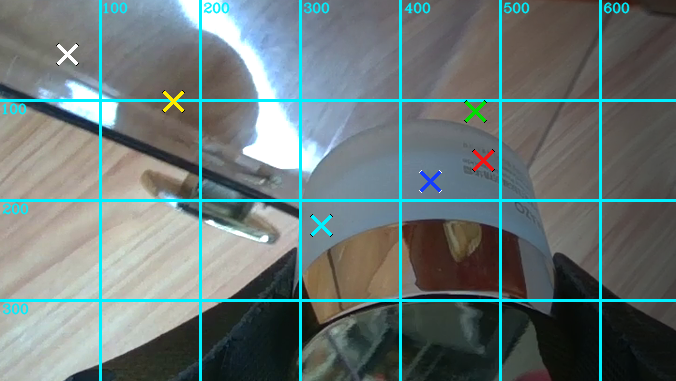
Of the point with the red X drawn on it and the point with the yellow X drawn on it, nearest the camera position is the point with the red X drawn on it.
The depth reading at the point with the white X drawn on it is 7 inches.
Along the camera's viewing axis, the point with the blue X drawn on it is 5 inches out.
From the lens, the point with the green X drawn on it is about 10 inches away.
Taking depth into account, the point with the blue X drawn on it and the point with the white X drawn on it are 5 inches apart.
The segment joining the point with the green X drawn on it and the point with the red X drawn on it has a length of 6 inches.
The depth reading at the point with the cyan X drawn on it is 5 inches.
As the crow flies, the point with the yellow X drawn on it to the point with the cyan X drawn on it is 4 inches.
